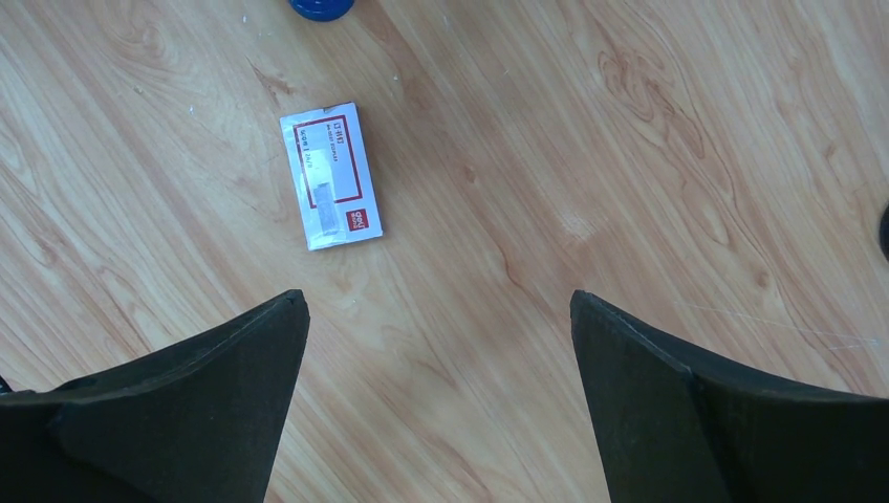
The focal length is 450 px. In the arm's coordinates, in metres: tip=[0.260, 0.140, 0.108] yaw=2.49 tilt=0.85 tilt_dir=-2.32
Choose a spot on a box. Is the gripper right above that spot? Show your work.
Box: at (322, 131)
Where the gripper would land: (411, 276)
Error right in the image: about -0.044 m
Error up in the image: about 0.074 m
Image right, in the arm's axes = (cos(yaw), sin(yaw)) = (cos(2.49), sin(2.49)) = (-0.795, 0.606)
Image up, in the arm's axes = (-sin(yaw), cos(yaw)) = (-0.606, -0.795)
Move = error right * image right + error up * image up = -0.044 * (-0.795, 0.606) + 0.074 * (-0.606, -0.795) = (-0.010, -0.085) m
Target = tip + move = (0.260, 0.140) + (-0.010, -0.085) = (0.250, 0.055) m
Length of the move = sqrt((-0.010)^2 + (-0.085)^2) = 0.086 m
Lined up (within 0.02 m)? 0.086 >= 0.02, so no
